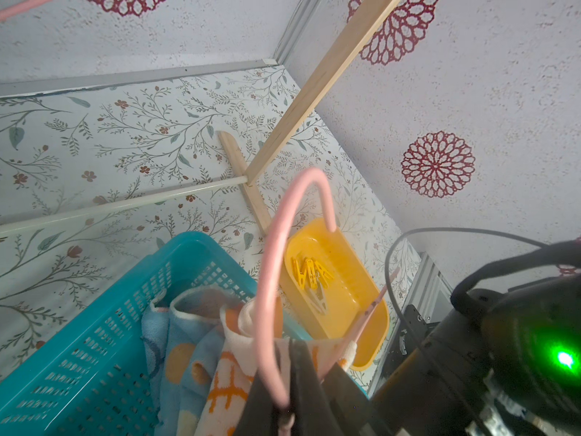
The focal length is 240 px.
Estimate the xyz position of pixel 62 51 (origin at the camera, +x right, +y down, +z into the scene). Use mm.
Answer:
(-355, -243, 377)

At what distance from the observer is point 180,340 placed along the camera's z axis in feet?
0.97

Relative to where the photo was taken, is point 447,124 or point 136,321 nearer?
point 136,321

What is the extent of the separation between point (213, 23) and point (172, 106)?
210mm

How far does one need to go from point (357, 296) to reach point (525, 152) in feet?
1.57

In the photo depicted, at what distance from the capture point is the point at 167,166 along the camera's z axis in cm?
41.5

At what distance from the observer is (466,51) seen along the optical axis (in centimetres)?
52.4

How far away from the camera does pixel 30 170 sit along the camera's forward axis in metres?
0.32

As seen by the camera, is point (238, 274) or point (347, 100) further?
point (347, 100)

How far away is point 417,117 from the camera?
633 mm

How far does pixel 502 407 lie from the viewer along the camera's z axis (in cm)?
12.8

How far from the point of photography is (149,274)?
266 mm

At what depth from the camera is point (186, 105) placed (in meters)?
0.48

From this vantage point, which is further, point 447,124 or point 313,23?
point 313,23

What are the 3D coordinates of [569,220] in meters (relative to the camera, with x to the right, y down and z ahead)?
(0.620, 0.005, 0.538)

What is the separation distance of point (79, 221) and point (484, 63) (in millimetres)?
786

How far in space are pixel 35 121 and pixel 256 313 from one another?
1.539 feet

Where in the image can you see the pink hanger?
(272, 263)
